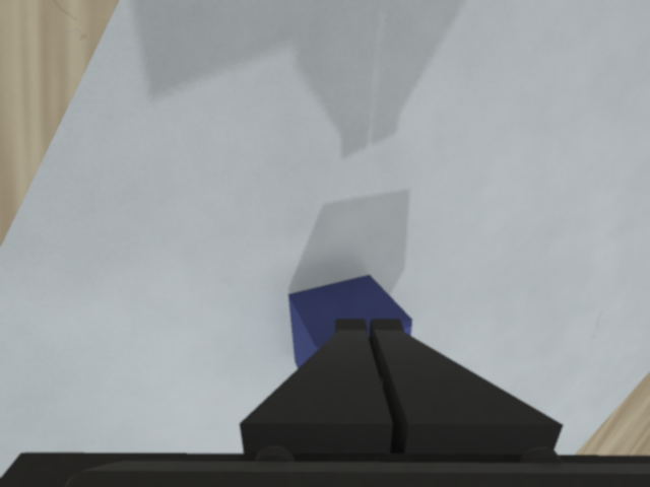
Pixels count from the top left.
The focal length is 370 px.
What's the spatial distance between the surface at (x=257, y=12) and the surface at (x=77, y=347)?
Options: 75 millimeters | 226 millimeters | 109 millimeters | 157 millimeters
109 millimeters
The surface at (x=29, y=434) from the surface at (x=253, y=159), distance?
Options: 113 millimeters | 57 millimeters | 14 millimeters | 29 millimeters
113 millimeters
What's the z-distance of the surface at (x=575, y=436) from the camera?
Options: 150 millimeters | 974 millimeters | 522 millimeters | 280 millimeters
280 millimeters
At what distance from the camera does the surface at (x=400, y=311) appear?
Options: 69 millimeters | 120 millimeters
120 millimeters
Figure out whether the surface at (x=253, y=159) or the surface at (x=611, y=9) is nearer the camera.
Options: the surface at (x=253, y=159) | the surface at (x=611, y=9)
the surface at (x=253, y=159)
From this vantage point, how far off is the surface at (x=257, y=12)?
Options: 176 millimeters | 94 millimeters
94 millimeters
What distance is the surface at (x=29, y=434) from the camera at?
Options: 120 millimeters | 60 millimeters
120 millimeters
